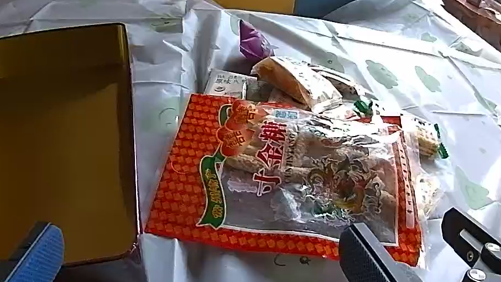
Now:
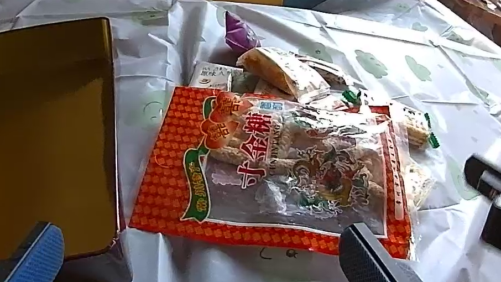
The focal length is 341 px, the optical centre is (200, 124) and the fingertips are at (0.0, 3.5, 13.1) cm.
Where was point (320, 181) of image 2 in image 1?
[334, 189]
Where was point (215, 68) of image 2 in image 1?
[229, 76]
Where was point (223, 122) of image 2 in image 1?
[239, 130]
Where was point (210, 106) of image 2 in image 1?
[226, 114]
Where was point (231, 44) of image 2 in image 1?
[246, 53]
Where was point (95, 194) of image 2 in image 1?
[111, 200]
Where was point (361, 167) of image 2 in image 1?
[373, 176]
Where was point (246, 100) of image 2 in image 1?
[262, 109]
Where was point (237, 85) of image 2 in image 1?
[251, 93]
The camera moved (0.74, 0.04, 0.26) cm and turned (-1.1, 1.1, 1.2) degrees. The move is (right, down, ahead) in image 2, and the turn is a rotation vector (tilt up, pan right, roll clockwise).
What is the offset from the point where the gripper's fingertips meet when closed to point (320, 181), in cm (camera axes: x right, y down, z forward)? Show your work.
Same point in image 1: (334, 189)
Lens distortion: too large to triangulate
Depth by eye ~ 22.6 cm
Right of the camera ~ 8.4 cm
Down from the camera ~ 4.0 cm
Offset = (right, down, depth) - fingertips = (8.4, 4.0, 22.6) - (0.0, 3.5, 13.1) = (8.4, 0.5, 9.5) cm
If I closed now, would that point be between the fingertips? no
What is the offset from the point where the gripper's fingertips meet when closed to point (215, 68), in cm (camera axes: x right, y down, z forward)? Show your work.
Same point in image 1: (229, 76)
Lens distortion: small
Corrected for the turn = (229, 76) rotated by (1.1, -1.1, -1.2) degrees = (221, 69)
Disparity in x = 221 - 215 = 6 px, too small to triangulate
Depth by eye ~ 34.3 cm
Right of the camera = (x - centre x) * depth / focal length = (215 - 200) * 34.3 / 341 = 1.5 cm
Down from the camera = (y - centre y) * depth / focal length = (68 - 124) * 34.3 / 341 = -5.6 cm
Offset = (right, down, depth) - fingertips = (1.5, -5.6, 34.3) - (0.0, 3.5, 13.1) = (1.5, -9.1, 21.2) cm
If I closed now, would that point be between the fingertips? no
